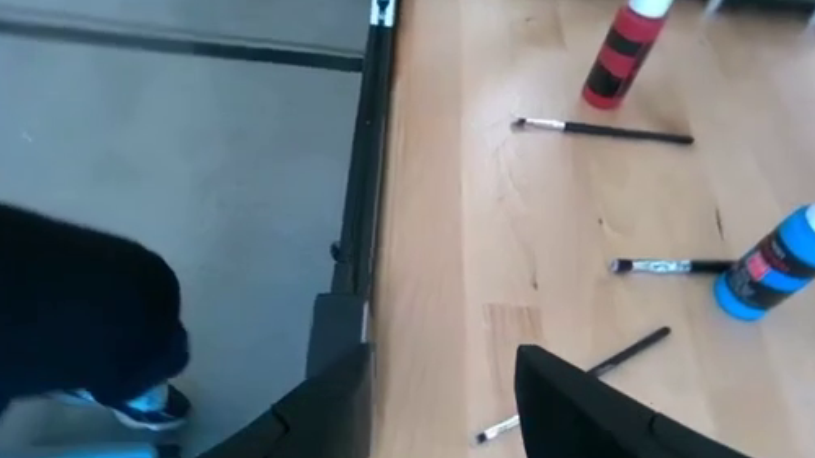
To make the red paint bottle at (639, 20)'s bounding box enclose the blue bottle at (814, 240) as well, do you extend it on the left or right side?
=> Right.
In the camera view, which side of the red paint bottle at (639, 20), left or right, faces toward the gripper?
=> Left.
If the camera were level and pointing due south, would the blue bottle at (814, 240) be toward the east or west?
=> West.
